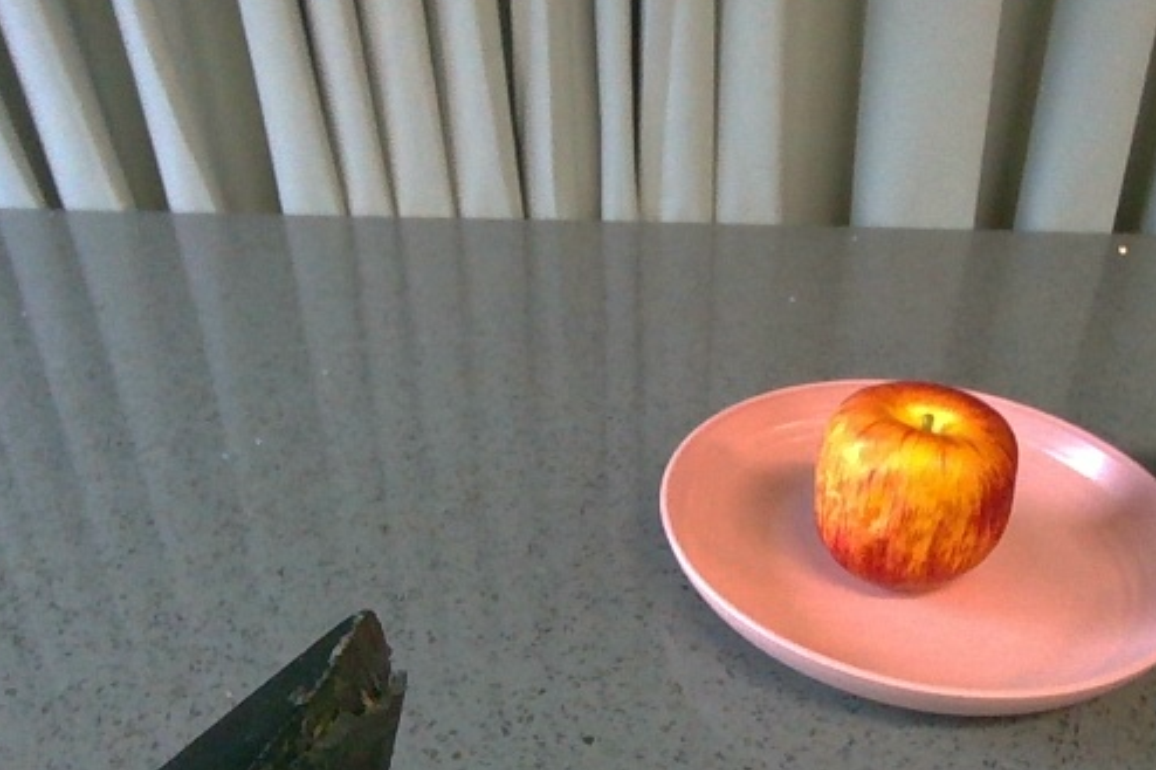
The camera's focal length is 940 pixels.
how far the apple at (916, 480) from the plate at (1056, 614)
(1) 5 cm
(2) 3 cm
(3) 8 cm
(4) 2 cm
3
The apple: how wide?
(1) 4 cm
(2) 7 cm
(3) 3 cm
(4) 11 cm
2
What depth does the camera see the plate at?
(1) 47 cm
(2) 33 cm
2
